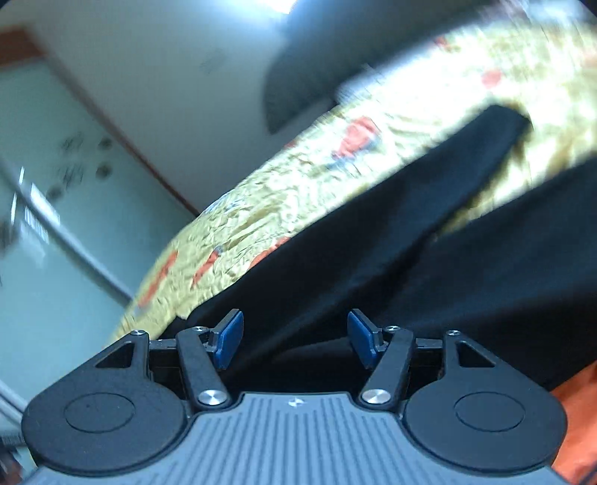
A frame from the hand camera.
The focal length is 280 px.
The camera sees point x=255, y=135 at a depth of 141.1 centimeters.
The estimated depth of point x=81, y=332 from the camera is 81.1 centimeters.
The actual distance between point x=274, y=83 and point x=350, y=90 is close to 43.4 centimeters.
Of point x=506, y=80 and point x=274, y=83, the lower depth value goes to point x=506, y=80.
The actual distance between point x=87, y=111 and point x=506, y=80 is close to 202.8 centimeters.
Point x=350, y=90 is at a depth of 100.5 centimeters.
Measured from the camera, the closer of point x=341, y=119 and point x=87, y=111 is point x=341, y=119.
